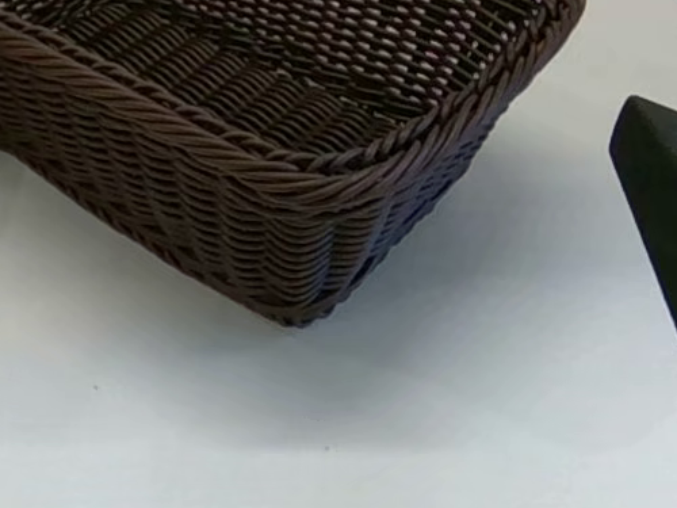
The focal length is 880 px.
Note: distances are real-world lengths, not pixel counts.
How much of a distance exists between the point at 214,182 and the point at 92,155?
0.075m

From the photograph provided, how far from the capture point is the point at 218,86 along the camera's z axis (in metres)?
0.450

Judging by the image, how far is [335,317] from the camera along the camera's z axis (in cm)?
35.1

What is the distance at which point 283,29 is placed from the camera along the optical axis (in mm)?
460

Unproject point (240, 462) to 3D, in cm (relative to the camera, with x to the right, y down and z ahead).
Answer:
(-3.4, 6.9, 29.9)

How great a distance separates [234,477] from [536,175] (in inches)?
8.40

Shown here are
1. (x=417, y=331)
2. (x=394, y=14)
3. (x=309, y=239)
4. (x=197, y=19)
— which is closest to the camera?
(x=309, y=239)

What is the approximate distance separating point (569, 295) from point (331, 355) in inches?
4.02

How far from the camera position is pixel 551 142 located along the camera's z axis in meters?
0.446

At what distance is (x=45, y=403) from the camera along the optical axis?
309mm

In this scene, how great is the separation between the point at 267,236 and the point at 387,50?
167 millimetres

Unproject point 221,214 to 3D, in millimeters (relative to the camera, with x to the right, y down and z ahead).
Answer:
(-42, -14, 309)

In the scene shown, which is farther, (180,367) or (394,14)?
(394,14)

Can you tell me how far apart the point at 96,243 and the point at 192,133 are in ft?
0.361

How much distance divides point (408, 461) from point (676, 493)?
8.5cm

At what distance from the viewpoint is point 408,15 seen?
41.8cm

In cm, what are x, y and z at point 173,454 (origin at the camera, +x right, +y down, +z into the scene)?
(-5.6, 6.8, 29.9)

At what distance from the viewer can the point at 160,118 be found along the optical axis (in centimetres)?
28.7

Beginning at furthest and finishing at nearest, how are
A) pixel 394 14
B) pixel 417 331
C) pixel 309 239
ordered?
pixel 394 14 → pixel 417 331 → pixel 309 239

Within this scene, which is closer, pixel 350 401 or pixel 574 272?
pixel 350 401

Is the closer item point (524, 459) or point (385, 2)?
point (524, 459)

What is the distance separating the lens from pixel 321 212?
0.927ft

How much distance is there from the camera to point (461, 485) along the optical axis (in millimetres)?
303
